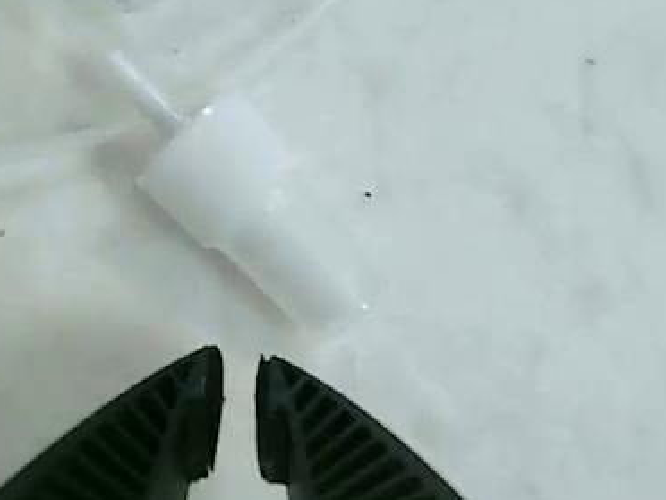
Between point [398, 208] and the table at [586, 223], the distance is 43 mm.
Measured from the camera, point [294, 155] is 153 mm away.
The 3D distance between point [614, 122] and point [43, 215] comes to 119 mm.
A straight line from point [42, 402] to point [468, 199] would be 90 mm long.
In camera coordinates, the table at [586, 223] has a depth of 174 mm.
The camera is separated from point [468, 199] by 164 mm.
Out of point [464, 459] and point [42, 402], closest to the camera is point [42, 402].
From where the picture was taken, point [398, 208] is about 158 mm away.
